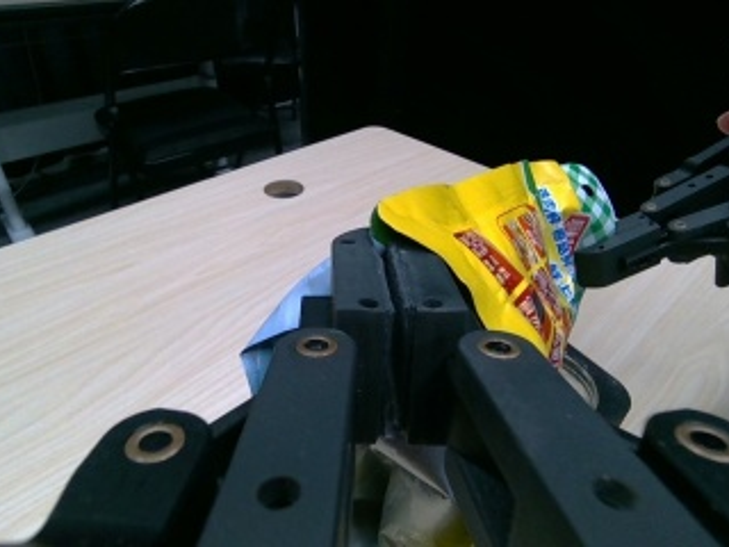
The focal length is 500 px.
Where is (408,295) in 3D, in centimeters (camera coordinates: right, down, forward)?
(0.8, 0.4, 9.0)

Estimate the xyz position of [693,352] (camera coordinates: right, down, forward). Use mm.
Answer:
(270, 65, 414)

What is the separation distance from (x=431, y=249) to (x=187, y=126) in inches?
51.04

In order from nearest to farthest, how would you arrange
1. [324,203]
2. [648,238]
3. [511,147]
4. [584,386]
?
[648,238], [584,386], [324,203], [511,147]

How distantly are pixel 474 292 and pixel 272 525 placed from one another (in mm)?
78

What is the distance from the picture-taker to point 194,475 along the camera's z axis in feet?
0.180

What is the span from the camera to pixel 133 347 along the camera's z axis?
0.383m

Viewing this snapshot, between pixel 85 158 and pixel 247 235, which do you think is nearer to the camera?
pixel 247 235

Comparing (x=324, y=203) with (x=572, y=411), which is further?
(x=324, y=203)

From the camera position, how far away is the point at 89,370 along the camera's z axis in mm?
363

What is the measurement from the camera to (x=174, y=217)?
54.1 cm

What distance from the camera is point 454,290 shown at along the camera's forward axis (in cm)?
9.2

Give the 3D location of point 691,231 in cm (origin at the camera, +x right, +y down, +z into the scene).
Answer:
(14.2, -1.8, 21.8)

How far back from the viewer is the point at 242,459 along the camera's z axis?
2.10 inches

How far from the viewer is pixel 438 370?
0.086 meters

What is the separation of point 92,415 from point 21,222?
1.504 m

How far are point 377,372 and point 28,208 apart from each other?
2.025m

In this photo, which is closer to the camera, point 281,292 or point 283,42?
point 281,292

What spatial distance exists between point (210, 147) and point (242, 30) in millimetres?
291

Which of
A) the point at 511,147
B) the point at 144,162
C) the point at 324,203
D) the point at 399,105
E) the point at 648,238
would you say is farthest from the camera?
the point at 399,105

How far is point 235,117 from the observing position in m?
1.325

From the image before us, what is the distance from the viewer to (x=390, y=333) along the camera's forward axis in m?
0.087

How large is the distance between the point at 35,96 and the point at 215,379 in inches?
70.76
